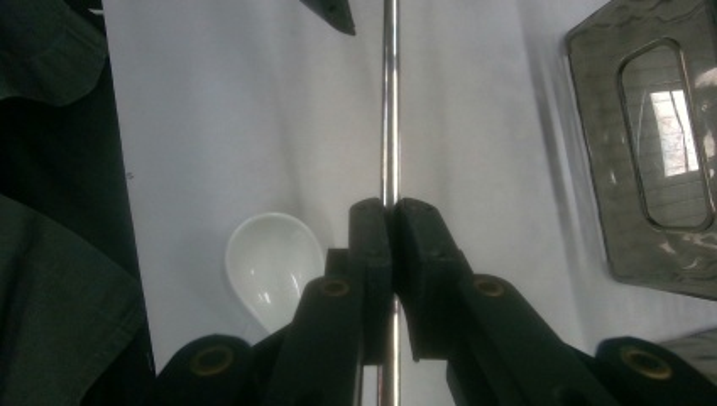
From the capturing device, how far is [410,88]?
19.8cm

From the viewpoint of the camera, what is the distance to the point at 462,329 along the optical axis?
2.57 inches

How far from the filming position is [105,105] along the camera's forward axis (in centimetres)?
22.8

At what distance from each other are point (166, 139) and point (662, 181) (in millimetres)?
234

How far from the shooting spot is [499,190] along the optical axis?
0.666 ft

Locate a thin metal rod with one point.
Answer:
(389, 102)

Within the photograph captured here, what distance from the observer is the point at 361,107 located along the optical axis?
0.193 m

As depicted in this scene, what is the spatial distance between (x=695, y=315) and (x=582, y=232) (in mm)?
90

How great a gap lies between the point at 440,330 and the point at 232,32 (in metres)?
0.176

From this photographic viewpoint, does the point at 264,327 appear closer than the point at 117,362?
Yes

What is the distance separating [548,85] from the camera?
21.1cm

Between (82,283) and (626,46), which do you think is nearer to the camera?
(626,46)

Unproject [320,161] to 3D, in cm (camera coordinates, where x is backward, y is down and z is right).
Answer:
(-18.7, -2.1, -1.9)

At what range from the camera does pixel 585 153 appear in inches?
8.36

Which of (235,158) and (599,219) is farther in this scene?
(599,219)

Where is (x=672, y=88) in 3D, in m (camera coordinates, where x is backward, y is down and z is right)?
(-0.158, -0.049, 0.136)

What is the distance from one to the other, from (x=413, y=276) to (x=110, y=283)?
21.2cm

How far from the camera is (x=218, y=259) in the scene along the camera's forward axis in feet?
0.579
